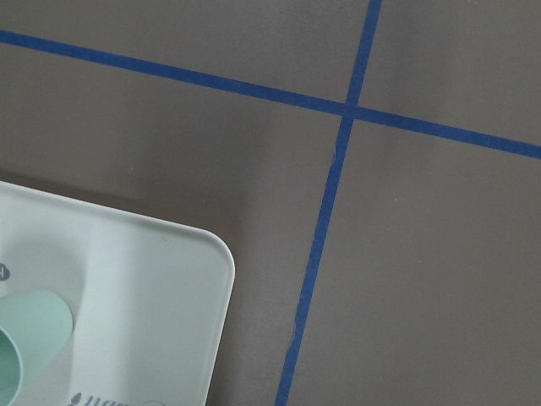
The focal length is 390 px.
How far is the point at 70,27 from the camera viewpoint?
31.8 cm

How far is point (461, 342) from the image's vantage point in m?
0.328

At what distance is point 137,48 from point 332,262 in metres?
0.238

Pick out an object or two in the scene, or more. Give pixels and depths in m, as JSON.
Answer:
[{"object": "cup", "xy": [24, 346], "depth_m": 0.261}]

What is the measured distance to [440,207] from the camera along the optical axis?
1.049ft

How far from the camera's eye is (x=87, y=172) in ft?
1.068

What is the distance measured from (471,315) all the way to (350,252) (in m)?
0.115

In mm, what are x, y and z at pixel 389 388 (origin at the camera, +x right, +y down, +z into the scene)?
(101, 159, 332)

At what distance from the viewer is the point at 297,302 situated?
32.9 cm

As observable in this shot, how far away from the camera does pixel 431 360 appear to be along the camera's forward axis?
32.9 cm

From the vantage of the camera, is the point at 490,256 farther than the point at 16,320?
Yes

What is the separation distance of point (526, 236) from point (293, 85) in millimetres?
227

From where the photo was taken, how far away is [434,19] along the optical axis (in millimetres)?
309

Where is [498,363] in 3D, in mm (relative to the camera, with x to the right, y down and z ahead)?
(192, 136, 328)

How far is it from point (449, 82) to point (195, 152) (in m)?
0.212

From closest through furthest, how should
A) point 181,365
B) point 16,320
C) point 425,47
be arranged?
point 16,320, point 425,47, point 181,365

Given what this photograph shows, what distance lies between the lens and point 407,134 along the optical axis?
31.6 centimetres
